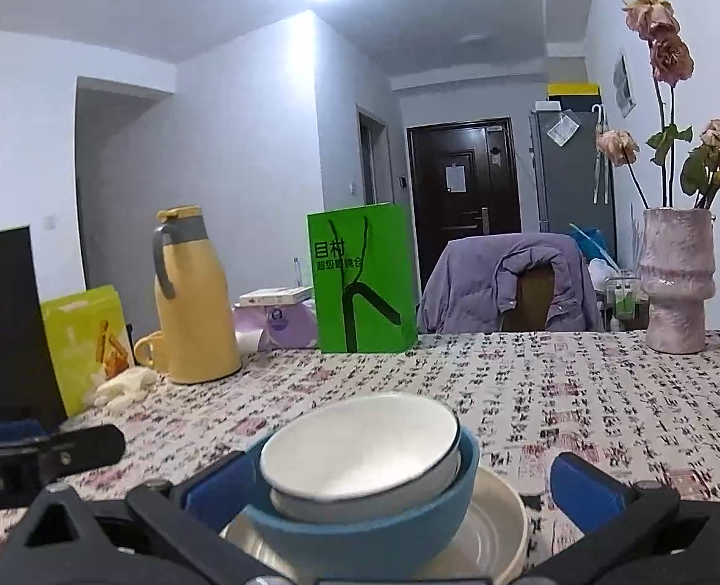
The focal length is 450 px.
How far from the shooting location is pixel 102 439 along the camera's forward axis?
206mm

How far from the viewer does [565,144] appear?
3.00m

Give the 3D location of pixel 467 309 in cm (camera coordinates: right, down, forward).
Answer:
(35.7, 5.5, 148.9)

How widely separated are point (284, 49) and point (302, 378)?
3.18m

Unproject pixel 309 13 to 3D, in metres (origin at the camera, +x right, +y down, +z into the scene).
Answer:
(-0.441, -2.198, 3.063)

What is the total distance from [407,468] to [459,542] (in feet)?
0.30

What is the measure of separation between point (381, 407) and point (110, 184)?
451.6 centimetres

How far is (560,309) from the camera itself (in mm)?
1367

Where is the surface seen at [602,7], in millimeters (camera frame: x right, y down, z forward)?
(1441, -1871, 2154)

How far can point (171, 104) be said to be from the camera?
356.1 cm

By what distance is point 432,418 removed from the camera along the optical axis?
0.864 ft

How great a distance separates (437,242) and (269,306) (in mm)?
4461

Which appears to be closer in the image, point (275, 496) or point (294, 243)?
point (275, 496)

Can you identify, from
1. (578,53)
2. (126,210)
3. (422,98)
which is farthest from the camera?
(422,98)

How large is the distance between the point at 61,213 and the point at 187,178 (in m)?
1.20

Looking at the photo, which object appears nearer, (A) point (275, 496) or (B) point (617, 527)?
(B) point (617, 527)

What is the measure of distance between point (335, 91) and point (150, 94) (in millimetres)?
1668

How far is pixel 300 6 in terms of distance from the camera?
299.7cm

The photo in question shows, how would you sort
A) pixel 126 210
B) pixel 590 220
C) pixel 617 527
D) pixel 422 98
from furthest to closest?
pixel 422 98, pixel 126 210, pixel 590 220, pixel 617 527

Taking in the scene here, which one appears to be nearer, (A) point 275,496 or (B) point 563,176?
(A) point 275,496

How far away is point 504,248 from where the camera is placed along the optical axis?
58.57 inches

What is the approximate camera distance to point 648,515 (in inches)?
2.48

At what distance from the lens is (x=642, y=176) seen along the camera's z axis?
1987 millimetres
